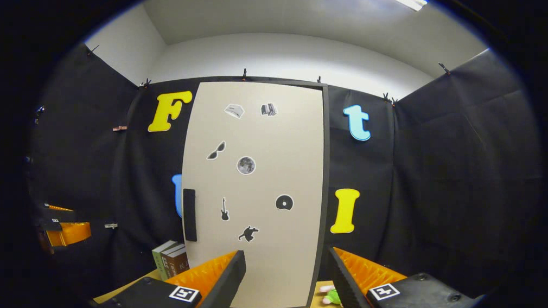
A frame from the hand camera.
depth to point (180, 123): 55 cm
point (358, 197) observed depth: 40 cm
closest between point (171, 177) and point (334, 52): point (171, 177)
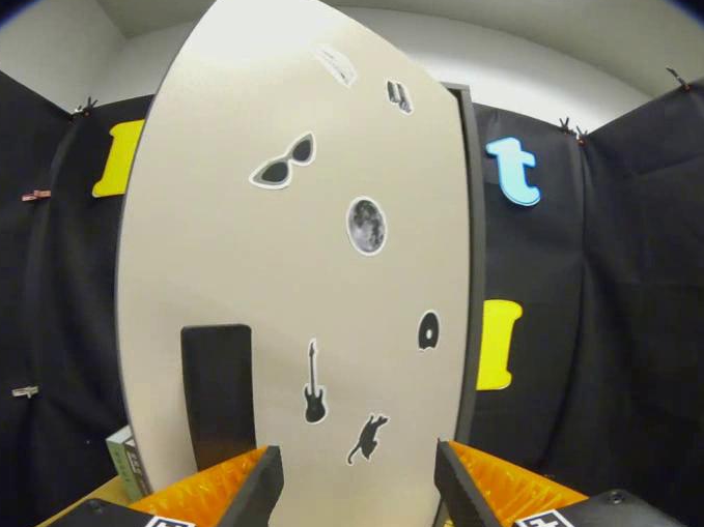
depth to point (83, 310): 59 cm
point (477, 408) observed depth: 37 cm
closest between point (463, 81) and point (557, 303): point (557, 303)
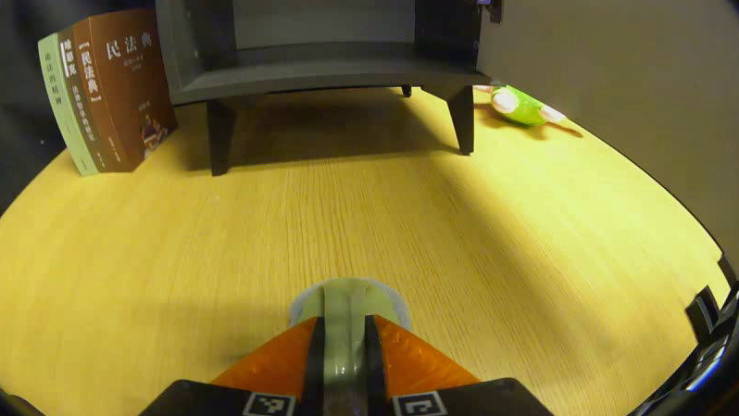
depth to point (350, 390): 9 cm
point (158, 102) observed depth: 40 cm
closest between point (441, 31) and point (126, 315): point (126, 315)
